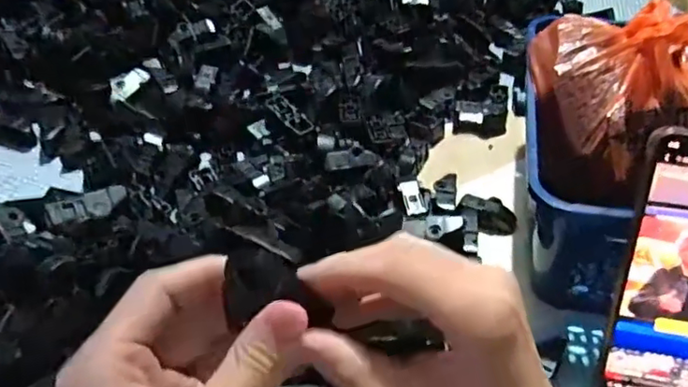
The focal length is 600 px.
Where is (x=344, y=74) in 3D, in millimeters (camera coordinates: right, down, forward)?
(2, -111, 570)

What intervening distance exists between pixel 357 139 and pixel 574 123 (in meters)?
0.18

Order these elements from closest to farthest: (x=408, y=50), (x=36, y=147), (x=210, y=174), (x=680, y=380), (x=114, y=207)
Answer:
(x=680, y=380)
(x=114, y=207)
(x=210, y=174)
(x=36, y=147)
(x=408, y=50)

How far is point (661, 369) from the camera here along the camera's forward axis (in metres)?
0.30

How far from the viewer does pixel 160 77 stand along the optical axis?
55.2 cm

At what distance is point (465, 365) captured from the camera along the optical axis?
0.22 meters

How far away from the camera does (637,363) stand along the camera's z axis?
1.006 feet

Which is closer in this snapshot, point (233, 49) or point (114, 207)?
point (114, 207)

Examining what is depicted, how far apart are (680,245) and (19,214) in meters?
0.40

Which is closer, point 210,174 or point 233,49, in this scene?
point 210,174

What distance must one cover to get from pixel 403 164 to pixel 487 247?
100 millimetres

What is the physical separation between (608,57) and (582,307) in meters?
0.16

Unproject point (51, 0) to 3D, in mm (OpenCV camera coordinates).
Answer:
(-269, -181, 615)

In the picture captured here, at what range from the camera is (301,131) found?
49.3 cm

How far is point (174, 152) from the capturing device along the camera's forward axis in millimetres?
497

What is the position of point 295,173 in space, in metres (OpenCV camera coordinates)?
(-0.033, -0.014, 0.444)

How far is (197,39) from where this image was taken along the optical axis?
0.59m

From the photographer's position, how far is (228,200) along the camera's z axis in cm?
39.1

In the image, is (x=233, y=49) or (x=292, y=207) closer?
(x=292, y=207)

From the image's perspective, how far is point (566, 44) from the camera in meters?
0.39

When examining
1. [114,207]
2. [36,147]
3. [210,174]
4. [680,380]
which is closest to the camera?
[680,380]

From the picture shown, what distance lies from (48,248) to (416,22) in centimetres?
39.8

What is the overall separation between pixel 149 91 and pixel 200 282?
32.5cm
